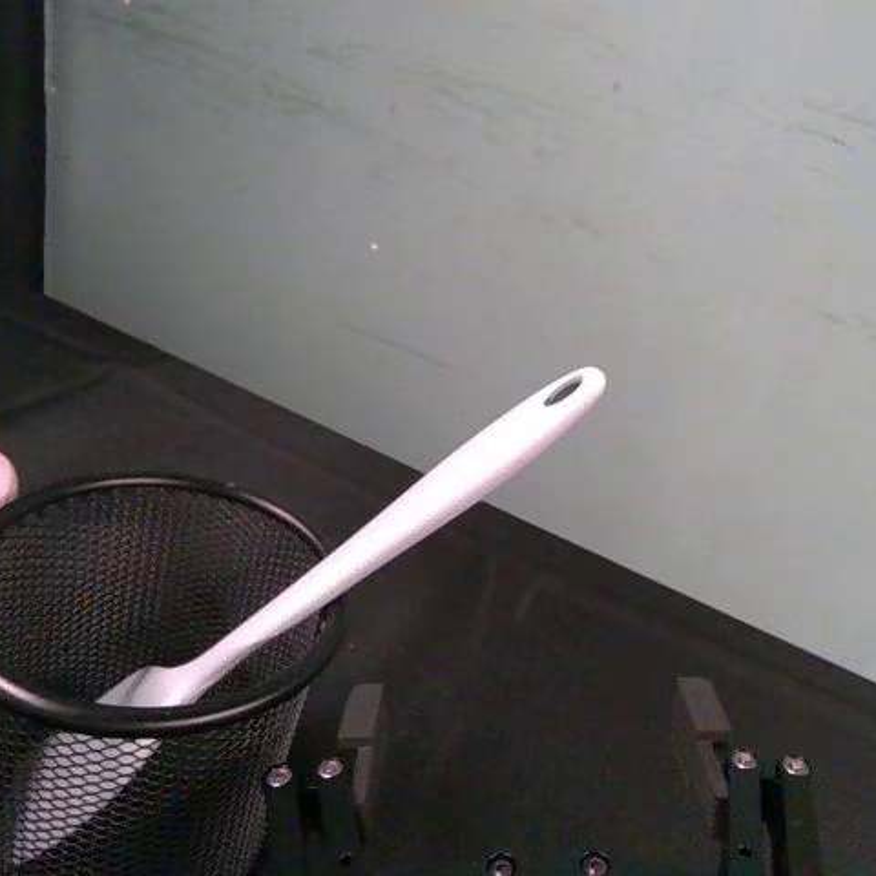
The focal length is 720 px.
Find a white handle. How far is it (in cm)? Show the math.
Pixel: (495, 455)
Endpoints: (198, 677), (601, 374)
Apparent size = √((601 − 198)² + (677 − 374)²) = 504 px
Real size ≈ 12.5 cm
Depth = focal length × real size ÷ apparent size = 720 × 12.5 ÷ 504 = 17.9 cm
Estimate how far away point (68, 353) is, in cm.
43.6
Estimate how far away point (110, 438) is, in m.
0.38
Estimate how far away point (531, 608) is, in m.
0.36
